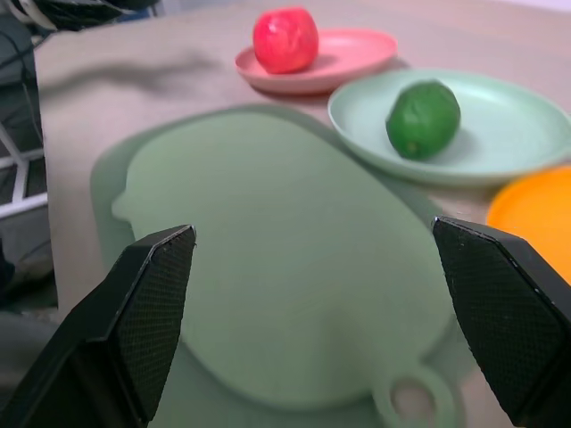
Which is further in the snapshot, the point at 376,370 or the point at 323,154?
the point at 323,154

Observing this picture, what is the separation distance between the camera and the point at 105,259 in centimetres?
22.7

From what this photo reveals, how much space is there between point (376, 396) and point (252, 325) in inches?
2.68

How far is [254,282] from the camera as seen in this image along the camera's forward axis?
0.204m

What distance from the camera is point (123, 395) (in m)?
0.061

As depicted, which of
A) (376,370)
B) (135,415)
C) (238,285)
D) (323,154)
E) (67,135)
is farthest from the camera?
(67,135)

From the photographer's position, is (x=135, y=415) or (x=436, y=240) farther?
(x=436, y=240)

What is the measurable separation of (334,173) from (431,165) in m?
0.074

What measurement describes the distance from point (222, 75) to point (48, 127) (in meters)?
0.208

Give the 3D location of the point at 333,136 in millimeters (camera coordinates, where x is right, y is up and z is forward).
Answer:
(46, 67, 312)

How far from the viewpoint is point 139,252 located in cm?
7.3

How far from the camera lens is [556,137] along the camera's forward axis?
0.264 metres

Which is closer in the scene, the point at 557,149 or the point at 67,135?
the point at 557,149

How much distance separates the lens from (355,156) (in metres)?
0.286

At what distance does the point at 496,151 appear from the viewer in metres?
0.275

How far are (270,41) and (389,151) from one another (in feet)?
0.649

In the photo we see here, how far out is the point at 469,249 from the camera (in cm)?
8.2

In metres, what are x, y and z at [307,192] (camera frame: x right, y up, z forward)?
(0.019, 0.015, 0.260)

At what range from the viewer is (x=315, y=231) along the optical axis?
0.758 feet

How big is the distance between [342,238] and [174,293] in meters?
0.156

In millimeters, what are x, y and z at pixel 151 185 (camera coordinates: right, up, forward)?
(-103, 21, 277)

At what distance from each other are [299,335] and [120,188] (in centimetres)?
18.9

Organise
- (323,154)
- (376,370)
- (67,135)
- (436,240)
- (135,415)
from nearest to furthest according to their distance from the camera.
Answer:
(135,415) < (436,240) < (376,370) < (323,154) < (67,135)
